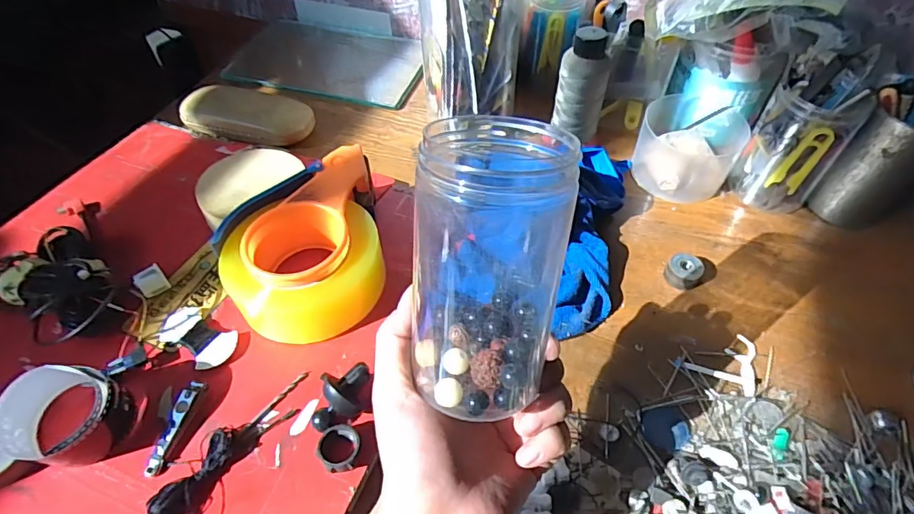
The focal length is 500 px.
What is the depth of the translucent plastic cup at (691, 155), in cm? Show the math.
Edges: (636, 140), (749, 139)
Real size ≈ 11.6 cm
Size in pixels = √((749 - 636)² + (140 - 139)²) = 113 px
Distance = focal length × real size / size in pixels = 500 × 11.6 / 113 = 51.3 cm
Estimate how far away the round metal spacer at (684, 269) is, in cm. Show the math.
Edges: (663, 271), (704, 271)
Real size ≈ 3.6 cm
Size in pixels = 704 - 663 = 41 px
Distance = focal length × real size / size in pixels = 500 × 3.6 / 41 = 43.9 cm
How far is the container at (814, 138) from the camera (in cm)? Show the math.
Edges: (877, 44), (765, 210)
Real size ≈ 18.5 cm
Size in pixels = √((877 - 765)² + (210 - 44)²) = 200 px
Distance = focal length × real size / size in pixels = 500 × 18.5 / 200 = 46.2 cm
